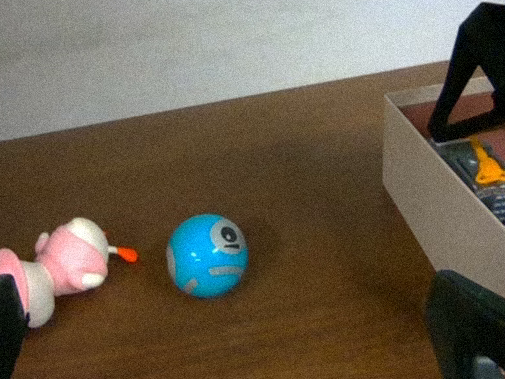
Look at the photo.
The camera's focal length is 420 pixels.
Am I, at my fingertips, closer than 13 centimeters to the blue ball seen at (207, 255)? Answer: No.
